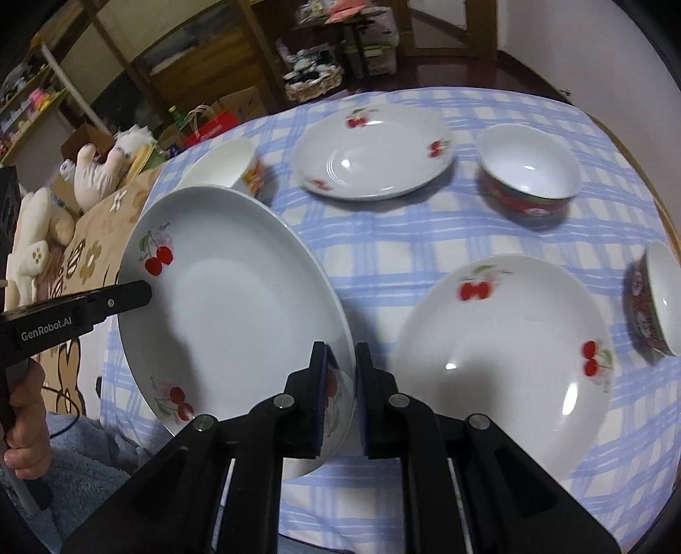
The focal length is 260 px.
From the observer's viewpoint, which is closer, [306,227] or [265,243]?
[265,243]

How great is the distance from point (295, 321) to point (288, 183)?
0.704 ft

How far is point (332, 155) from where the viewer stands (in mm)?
299

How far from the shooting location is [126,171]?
2.072 feet

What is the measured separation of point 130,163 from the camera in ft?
2.07

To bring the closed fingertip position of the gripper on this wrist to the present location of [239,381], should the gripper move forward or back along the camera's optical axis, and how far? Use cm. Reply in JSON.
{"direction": "forward", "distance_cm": 2.1}

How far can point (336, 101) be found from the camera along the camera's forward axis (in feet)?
1.16

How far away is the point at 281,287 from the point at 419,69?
179.1 cm

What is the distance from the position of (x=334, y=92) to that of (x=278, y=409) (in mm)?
1334

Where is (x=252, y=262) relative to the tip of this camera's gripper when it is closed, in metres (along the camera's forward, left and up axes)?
(0.009, 0.049, 0.047)

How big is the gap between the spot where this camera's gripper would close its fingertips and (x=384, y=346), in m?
0.07

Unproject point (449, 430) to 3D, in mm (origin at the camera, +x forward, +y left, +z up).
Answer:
(67, -34, -46)

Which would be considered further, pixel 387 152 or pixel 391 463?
pixel 387 152

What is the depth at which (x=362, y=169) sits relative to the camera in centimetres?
27.6

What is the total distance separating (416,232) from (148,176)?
59.7 cm

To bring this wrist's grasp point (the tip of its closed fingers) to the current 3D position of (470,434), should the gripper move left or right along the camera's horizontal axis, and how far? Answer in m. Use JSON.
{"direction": "right", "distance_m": 0.036}

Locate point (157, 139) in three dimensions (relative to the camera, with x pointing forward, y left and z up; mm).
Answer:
(1134, 1112, 869)

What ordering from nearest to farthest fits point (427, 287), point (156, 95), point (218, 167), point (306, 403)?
point (306, 403), point (427, 287), point (218, 167), point (156, 95)

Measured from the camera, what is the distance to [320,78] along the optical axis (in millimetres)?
926

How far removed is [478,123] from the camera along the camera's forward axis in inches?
10.35

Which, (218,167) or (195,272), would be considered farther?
(218,167)

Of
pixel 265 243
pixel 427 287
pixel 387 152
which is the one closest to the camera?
pixel 265 243

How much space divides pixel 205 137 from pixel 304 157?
821mm

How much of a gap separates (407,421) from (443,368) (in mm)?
122

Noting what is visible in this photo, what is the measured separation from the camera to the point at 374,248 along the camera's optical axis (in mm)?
226

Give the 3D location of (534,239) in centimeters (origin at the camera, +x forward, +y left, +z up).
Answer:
(18.8, -17.5, 3.8)

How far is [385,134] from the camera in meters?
0.29
